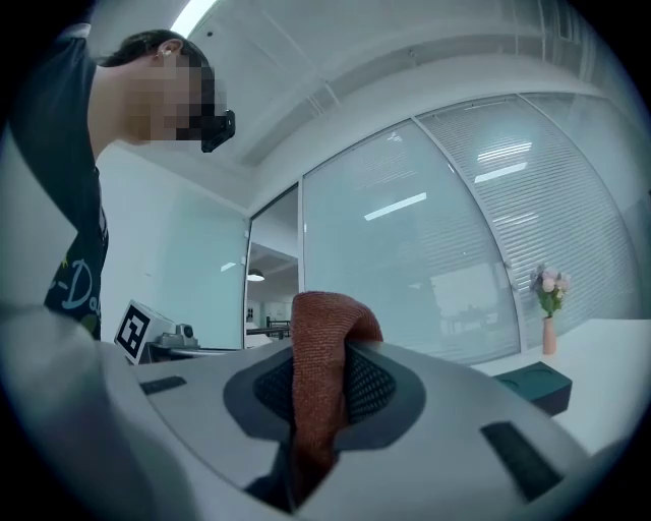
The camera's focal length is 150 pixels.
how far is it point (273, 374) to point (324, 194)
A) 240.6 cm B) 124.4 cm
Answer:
B
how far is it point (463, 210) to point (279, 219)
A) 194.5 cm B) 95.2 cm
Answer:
A
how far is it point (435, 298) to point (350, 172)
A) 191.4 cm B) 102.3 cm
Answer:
B
